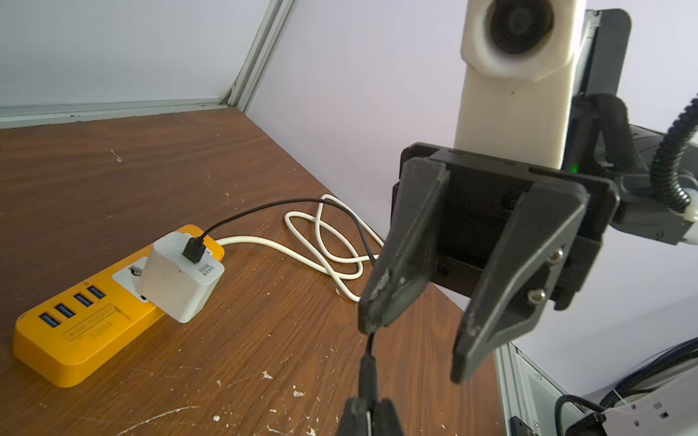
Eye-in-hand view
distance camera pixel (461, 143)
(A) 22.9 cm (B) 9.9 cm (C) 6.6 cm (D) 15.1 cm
D
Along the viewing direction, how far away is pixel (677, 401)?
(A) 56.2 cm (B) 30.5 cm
B
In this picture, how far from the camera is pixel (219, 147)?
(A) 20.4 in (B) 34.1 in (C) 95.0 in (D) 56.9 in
A
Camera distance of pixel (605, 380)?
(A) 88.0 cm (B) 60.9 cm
B
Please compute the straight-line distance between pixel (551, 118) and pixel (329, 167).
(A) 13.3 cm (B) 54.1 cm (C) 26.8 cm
B
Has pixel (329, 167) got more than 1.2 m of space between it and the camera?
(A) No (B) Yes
A
